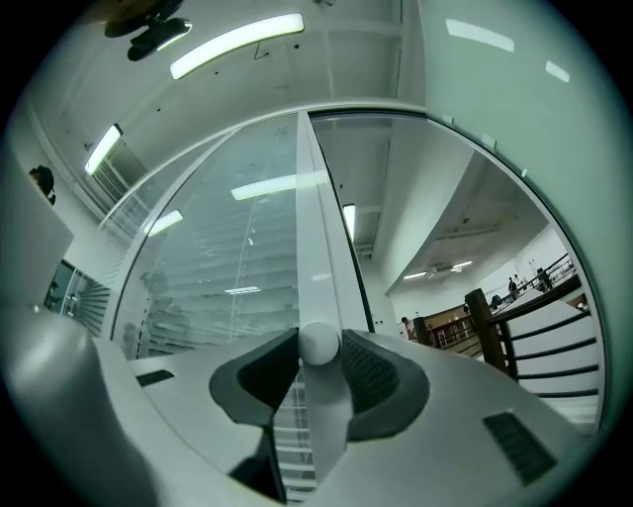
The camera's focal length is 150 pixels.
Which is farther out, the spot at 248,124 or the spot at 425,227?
the spot at 425,227
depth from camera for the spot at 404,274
roughly 2.74 metres
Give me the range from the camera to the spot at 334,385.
roughly 0.10 metres
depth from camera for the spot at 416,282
roughly 3.55 metres
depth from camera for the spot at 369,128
roughly 1.93 metres
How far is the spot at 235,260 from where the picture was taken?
roughly 0.19 metres
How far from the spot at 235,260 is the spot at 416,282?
roughly 4.39 metres
